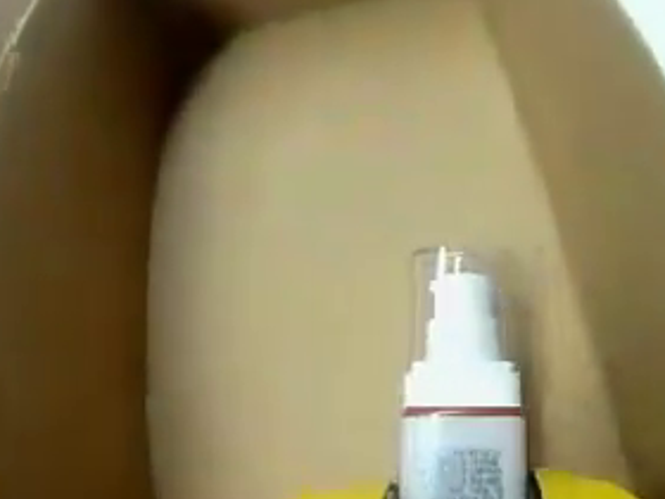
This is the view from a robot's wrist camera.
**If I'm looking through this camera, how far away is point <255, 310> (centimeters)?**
15.9 centimeters

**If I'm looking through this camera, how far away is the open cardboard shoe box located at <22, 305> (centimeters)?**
12.0 centimeters

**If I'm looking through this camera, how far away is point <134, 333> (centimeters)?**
16.4 centimeters

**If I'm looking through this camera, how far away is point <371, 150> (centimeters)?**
17.3 centimeters

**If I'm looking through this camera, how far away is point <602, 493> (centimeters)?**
8.2 centimeters

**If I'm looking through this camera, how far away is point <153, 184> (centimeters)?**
19.3 centimeters

